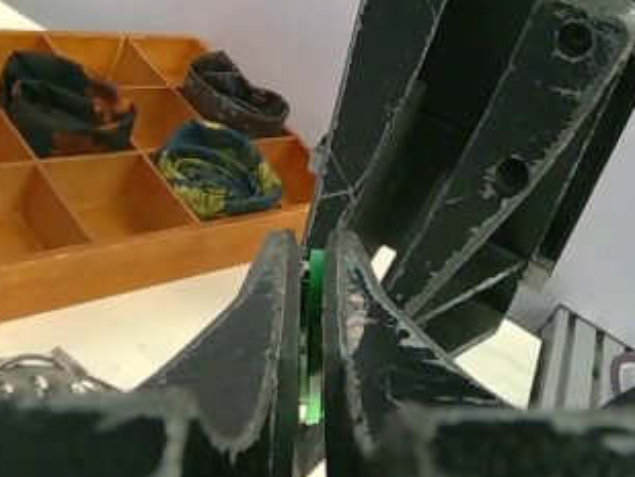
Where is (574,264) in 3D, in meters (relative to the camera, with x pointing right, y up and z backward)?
(0.243, -0.023, -0.763)

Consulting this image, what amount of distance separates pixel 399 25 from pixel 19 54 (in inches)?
18.40

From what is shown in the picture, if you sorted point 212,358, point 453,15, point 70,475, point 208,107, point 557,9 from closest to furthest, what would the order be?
point 70,475 < point 212,358 < point 557,9 < point 453,15 < point 208,107

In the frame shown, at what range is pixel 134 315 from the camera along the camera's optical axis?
54.0cm

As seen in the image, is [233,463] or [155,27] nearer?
[233,463]

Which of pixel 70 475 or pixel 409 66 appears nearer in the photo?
pixel 70 475

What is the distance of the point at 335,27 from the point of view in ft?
2.425

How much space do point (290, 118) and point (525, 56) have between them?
637 millimetres

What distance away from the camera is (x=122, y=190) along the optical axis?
23.84 inches

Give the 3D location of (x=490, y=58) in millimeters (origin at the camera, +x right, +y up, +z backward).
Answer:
(41, 42, -185)

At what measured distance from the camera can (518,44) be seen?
0.170 meters

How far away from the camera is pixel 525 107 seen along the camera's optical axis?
172mm

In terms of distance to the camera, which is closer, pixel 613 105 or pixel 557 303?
pixel 613 105

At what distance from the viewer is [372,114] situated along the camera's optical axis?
0.610 feet

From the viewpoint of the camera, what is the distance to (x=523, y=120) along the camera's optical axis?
0.173m

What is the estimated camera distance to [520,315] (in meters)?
0.795

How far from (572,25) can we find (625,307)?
0.651 m

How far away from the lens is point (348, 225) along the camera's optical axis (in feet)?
0.624

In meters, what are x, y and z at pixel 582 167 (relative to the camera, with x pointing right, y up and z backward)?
(0.069, 0.019, -0.209)

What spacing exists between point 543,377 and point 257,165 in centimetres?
29.7

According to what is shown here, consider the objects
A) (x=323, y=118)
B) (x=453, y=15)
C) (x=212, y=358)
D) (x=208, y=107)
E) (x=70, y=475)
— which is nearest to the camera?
(x=70, y=475)

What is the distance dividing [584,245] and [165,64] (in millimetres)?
436
